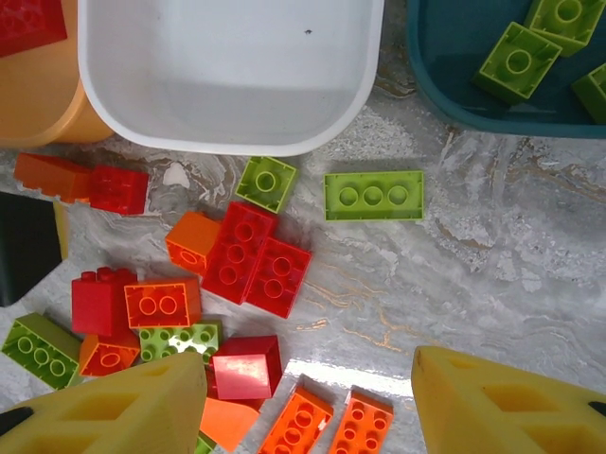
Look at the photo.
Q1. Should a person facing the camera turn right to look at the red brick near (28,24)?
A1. Yes.

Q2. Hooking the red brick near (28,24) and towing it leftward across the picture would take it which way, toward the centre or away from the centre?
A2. Away from the centre.

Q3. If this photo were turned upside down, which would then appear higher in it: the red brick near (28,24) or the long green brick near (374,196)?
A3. The long green brick.

